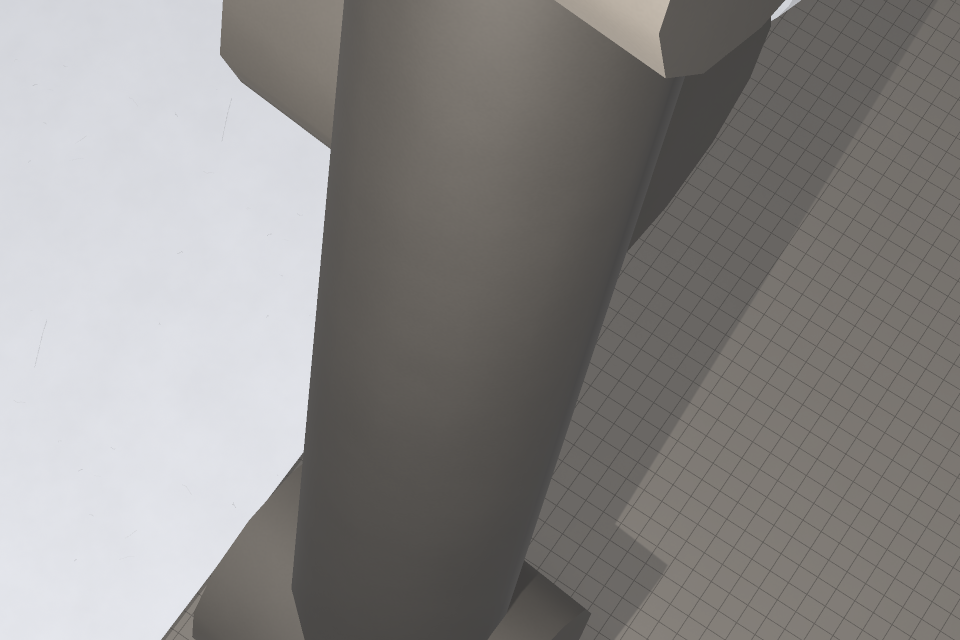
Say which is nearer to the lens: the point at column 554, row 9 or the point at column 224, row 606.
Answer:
point at column 554, row 9
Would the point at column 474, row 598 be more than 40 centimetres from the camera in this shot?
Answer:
yep
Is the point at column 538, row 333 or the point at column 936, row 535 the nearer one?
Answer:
point at column 538, row 333
